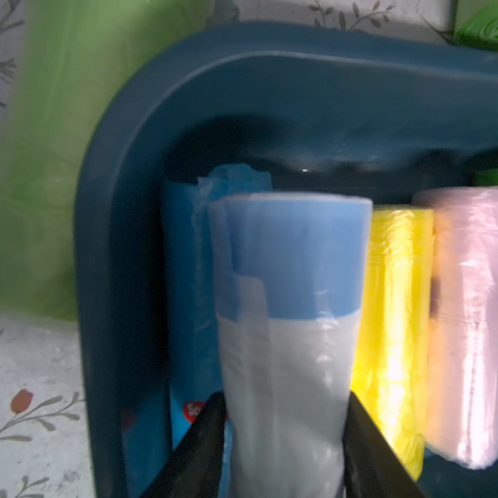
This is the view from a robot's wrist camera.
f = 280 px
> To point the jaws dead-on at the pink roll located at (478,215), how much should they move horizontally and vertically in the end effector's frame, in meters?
You'd move 0.089 m right and 0.044 m up.
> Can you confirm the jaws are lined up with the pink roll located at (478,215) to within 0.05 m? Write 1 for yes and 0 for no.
0
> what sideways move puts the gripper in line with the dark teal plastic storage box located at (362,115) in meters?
It's 0.032 m right.
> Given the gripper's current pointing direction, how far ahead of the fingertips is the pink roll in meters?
Roughly 0.056 m.
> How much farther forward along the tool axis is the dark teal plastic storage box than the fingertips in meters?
0.058 m or so.
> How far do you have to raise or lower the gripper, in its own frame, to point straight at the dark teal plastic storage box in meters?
Nudge it 0.082 m up.
